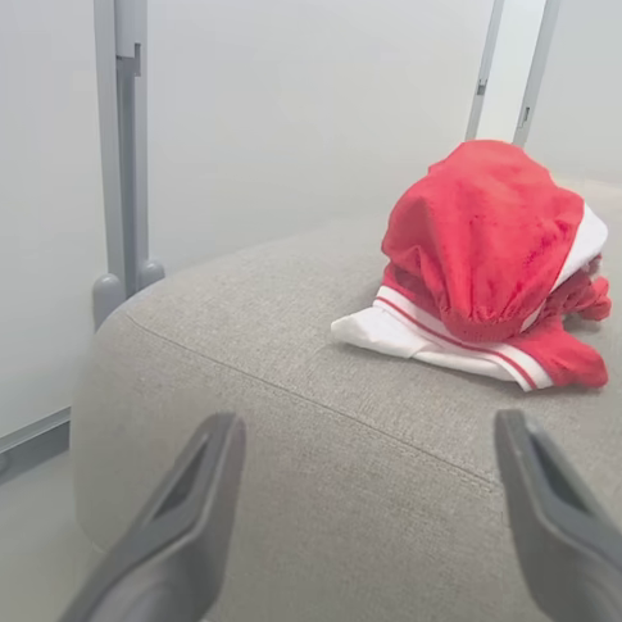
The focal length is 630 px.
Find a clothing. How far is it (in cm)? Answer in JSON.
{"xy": [482, 244], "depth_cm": 40.3}
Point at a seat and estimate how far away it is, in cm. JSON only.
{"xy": [381, 539], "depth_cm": 37.4}
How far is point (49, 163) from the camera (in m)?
0.670
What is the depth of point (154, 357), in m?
0.457
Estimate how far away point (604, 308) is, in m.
0.489
